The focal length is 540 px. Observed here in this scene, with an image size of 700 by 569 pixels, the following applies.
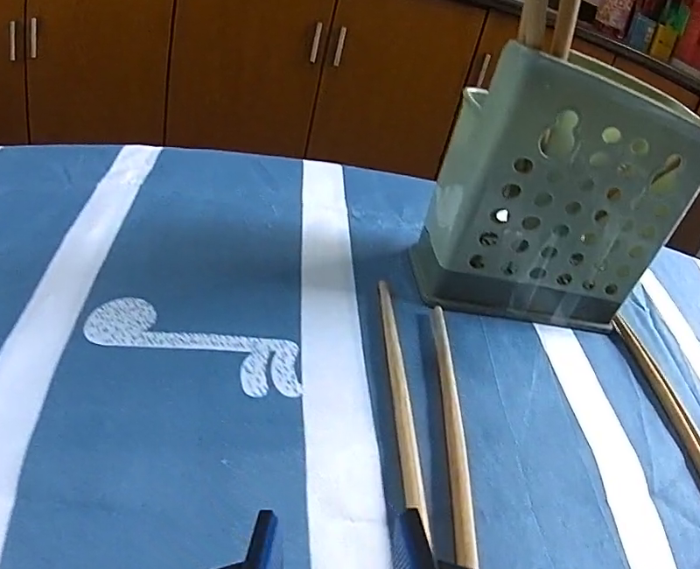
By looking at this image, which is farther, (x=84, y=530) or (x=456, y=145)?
(x=456, y=145)

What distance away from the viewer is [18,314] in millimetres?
211

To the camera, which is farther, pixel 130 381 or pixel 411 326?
pixel 411 326

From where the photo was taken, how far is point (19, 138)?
1.199 m

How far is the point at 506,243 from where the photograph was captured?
0.848 ft

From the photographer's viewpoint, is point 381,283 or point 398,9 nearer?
point 381,283

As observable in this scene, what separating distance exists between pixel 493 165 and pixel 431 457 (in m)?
0.128

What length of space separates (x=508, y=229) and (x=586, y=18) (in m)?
1.956

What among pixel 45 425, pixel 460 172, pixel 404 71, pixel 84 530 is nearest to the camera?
pixel 84 530

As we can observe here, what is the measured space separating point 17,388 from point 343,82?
4.097 feet

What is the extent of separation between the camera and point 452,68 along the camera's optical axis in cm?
130.5

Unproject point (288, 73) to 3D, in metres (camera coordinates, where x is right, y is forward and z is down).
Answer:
(-0.147, 1.260, -0.528)

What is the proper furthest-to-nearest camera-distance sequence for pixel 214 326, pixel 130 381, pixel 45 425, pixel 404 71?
pixel 404 71
pixel 214 326
pixel 130 381
pixel 45 425

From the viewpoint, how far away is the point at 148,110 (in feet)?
4.087

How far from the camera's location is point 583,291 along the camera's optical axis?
281 mm

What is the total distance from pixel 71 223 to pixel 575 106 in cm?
26.0

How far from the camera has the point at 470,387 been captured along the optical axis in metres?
0.234

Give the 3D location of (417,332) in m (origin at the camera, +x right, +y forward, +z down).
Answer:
(0.033, 0.258, 0.023)

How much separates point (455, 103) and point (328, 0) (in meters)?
0.431

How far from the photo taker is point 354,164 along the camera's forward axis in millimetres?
1445

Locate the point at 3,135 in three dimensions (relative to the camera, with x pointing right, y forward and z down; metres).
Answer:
(-0.898, 1.179, -0.445)

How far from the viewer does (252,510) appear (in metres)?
0.163

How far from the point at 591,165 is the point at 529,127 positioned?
38 mm
